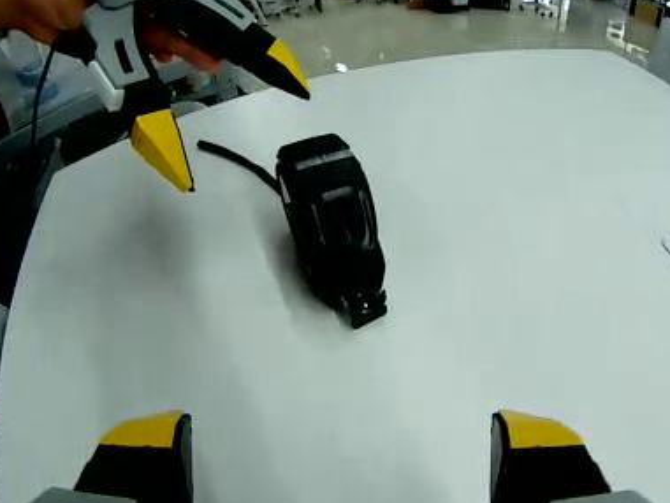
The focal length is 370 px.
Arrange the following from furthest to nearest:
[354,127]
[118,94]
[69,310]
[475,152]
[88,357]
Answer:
[354,127] → [475,152] → [69,310] → [88,357] → [118,94]

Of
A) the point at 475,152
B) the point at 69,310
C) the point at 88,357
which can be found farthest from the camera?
the point at 475,152

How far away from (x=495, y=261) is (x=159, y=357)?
0.236 meters

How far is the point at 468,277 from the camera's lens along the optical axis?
238 millimetres

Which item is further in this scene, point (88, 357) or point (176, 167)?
point (88, 357)

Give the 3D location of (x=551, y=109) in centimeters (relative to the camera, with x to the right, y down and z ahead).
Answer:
(27.8, -18.1, 39.6)

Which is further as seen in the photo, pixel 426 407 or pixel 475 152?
pixel 475 152

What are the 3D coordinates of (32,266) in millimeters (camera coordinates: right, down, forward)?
(-306, 18, 284)

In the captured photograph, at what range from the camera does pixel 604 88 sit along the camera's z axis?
18.01 inches

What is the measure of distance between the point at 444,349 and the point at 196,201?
243mm

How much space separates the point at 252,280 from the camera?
0.252m

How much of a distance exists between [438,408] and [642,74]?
0.854 m

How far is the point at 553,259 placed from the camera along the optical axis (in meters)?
0.241

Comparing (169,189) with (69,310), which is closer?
(69,310)

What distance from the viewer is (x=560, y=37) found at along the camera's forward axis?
3.111 meters

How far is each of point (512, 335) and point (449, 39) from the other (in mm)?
3505

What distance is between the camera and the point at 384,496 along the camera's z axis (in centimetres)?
15.3

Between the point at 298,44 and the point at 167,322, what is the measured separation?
3.449 m

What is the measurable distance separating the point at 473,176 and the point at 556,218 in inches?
3.27

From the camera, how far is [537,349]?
19.7cm

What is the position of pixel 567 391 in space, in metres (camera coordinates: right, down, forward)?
(0.134, 0.083, 0.175)

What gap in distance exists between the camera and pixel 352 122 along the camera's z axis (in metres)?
0.388

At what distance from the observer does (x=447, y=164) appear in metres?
0.324
